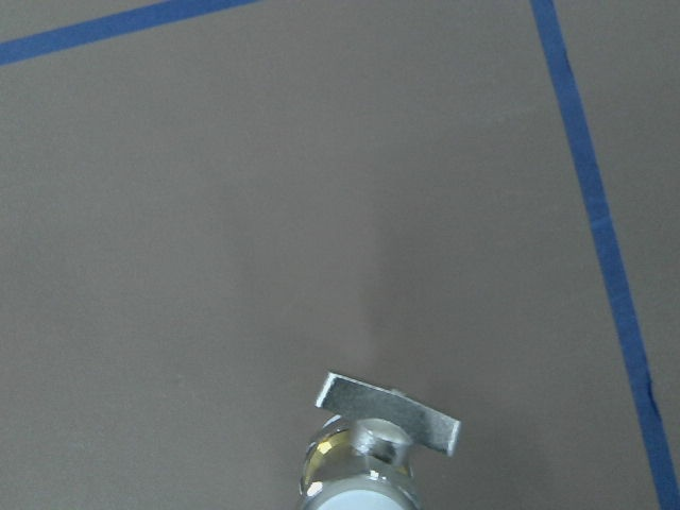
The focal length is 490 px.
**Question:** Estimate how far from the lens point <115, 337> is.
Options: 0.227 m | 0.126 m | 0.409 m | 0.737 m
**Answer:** 0.227 m

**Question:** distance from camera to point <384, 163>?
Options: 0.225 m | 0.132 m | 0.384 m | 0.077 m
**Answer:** 0.225 m

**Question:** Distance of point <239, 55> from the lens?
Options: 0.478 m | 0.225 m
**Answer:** 0.225 m

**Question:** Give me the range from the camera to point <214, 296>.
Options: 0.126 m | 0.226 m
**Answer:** 0.226 m

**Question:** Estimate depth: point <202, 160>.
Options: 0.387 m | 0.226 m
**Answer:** 0.226 m

